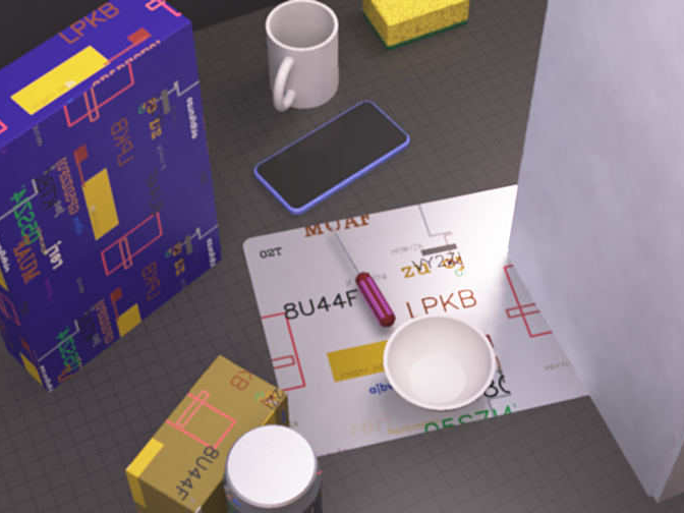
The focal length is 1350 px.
the jar at pixel (273, 472) distance from viewpoint = 94.8 cm
line length the jar at pixel (273, 472) to the mug at pixel (305, 66) = 47.4 cm
the bowl at pixel (439, 362) depth = 115.8 cm
the screwdriver at pixel (371, 291) depth from viewpoint = 118.8 cm
range to the mug at pixel (305, 66) = 128.5 cm
